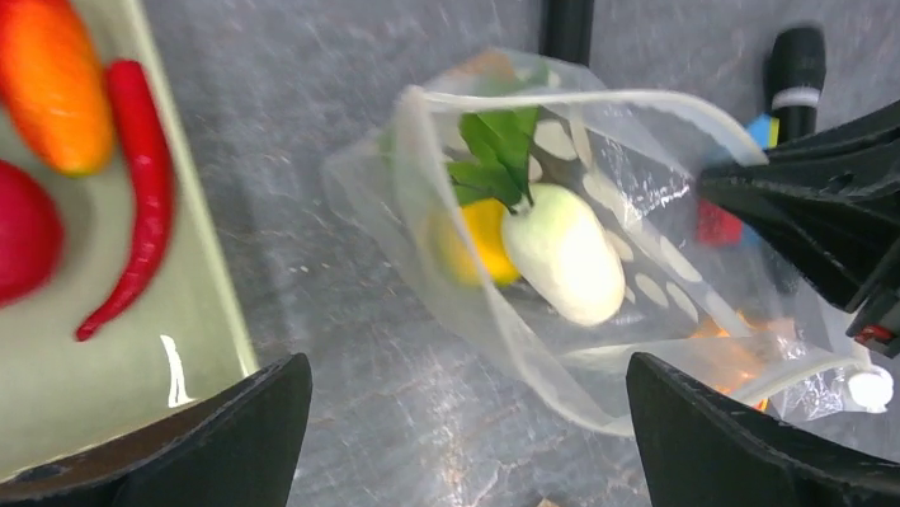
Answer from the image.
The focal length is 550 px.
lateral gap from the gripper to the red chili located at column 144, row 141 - left by 18 cm
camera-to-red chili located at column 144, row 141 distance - 30 cm
